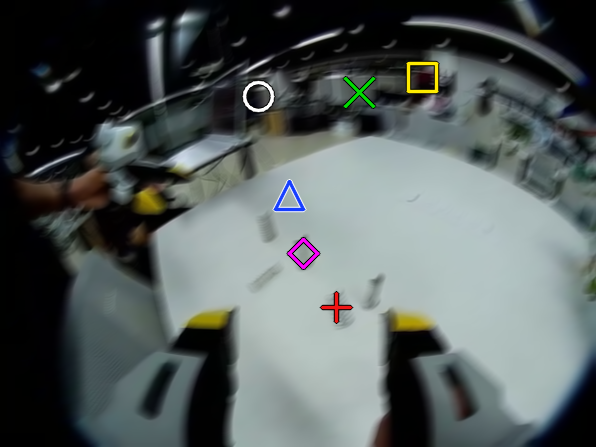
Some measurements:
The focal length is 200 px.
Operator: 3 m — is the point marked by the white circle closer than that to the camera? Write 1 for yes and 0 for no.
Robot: 0
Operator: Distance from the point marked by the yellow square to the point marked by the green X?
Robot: roughly 3.21 m
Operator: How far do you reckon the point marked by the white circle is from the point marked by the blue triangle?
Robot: roughly 6.22 m
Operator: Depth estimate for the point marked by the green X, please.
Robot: roughly 4.69 m
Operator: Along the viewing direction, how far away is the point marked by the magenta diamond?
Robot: roughly 0.30 m
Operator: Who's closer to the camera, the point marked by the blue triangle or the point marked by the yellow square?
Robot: the point marked by the blue triangle
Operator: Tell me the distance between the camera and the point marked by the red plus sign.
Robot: roughly 0.25 m
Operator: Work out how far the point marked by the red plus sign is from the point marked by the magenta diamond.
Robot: roughly 0.10 m
